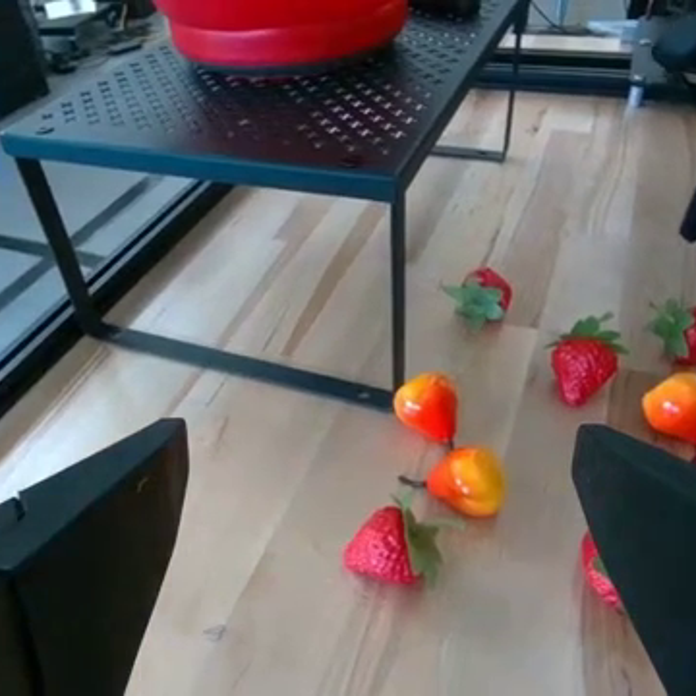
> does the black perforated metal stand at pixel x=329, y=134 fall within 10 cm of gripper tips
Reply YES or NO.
NO
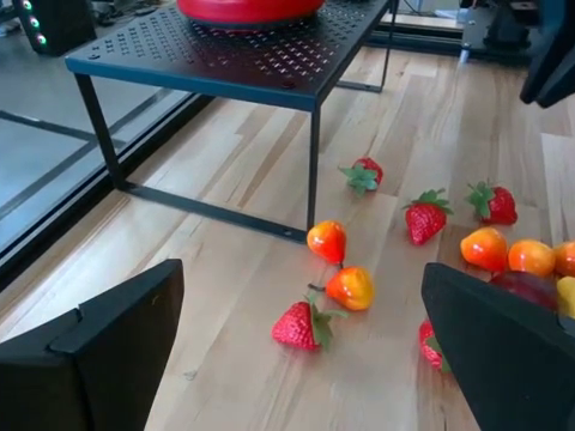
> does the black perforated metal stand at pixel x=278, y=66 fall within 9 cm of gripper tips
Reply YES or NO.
NO
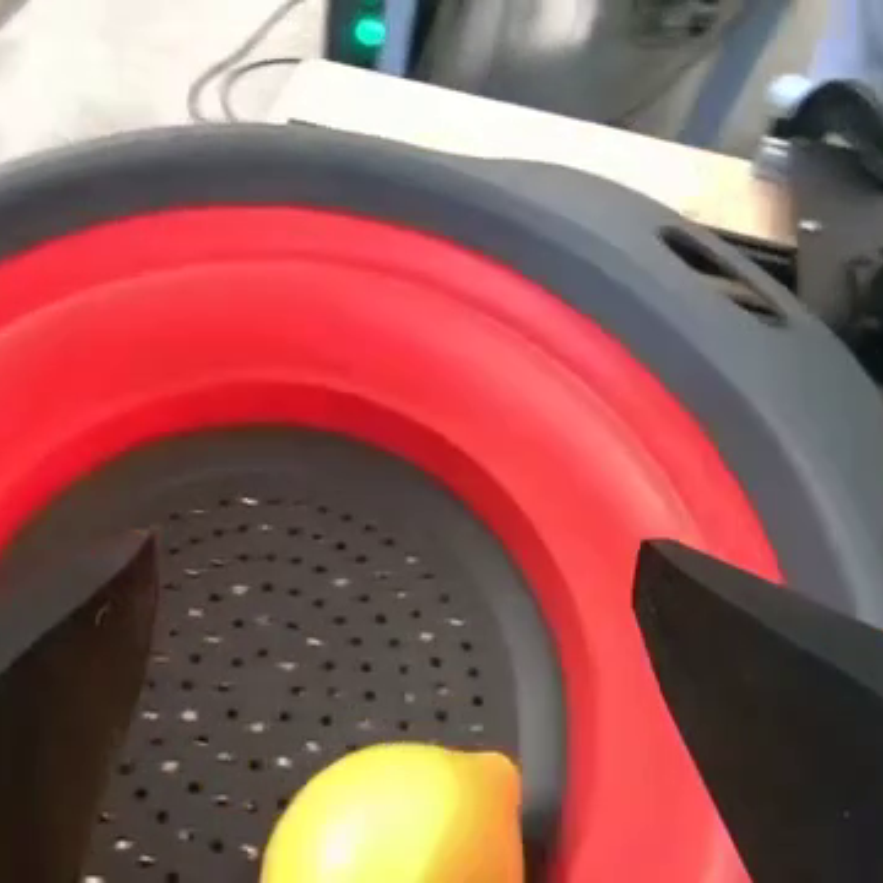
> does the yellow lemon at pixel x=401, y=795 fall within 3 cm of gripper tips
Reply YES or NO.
NO
